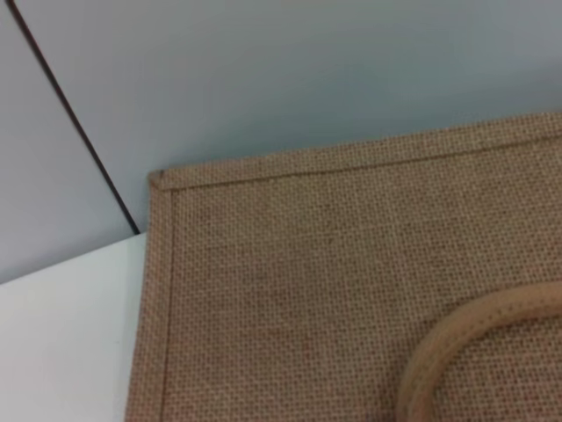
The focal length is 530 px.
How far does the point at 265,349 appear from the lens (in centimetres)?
24.0

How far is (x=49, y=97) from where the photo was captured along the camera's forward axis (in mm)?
234

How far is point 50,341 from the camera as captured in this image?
0.880 ft

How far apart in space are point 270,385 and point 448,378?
0.075 metres

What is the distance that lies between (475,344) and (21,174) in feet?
0.734

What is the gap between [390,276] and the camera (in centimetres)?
24.7

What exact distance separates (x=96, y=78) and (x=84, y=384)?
5.55 inches

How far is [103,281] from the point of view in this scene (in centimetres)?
28.1

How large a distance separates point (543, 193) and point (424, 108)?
7.1 cm

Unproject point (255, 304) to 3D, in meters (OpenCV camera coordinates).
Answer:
(-0.009, 0.043, 0.249)

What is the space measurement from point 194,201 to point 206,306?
0.055m

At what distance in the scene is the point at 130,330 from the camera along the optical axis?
263 millimetres

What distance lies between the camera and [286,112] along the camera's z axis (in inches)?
10.46

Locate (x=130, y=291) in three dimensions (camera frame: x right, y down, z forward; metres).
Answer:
(-0.074, 0.040, 0.275)

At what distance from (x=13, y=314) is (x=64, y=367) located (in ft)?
0.145

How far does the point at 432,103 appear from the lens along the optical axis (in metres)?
0.278

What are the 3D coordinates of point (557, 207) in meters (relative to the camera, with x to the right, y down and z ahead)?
(0.132, -0.003, 0.253)

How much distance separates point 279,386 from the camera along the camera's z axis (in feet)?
0.761
